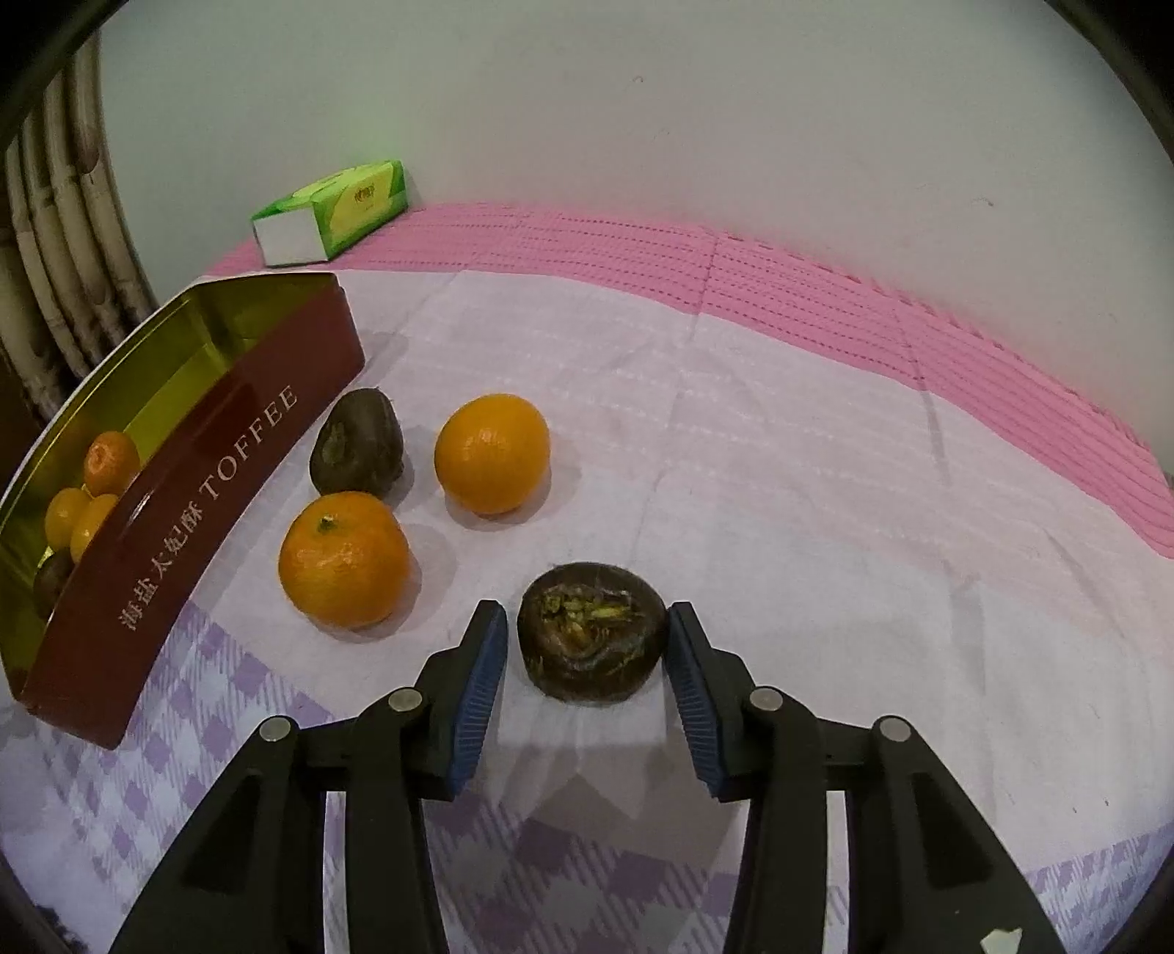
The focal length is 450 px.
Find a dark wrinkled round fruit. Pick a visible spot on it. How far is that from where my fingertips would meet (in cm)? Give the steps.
Where the fingertips would meet: at (586, 621), depth ≈ 12.9 cm
Dark wrinkled round fruit: at (592, 630), depth ≈ 10.3 cm
Forward = object depth - fingertip depth = 10.3 - 12.9 = -2.6 cm
Right of the fingertips ≈ 0.1 cm
Down from the fingertips ≈ -0.5 cm
Straight-line distance = √(forward² + right² + down²) = √((-2.6)² + 0.1² + (-0.5)²) = 2.6 cm
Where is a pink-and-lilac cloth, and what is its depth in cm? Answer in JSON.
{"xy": [808, 478], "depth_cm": 16.1}
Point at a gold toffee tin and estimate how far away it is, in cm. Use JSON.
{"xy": [221, 448], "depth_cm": 12.9}
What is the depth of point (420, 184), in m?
0.35
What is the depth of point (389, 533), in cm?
11.4
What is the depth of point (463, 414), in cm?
13.4
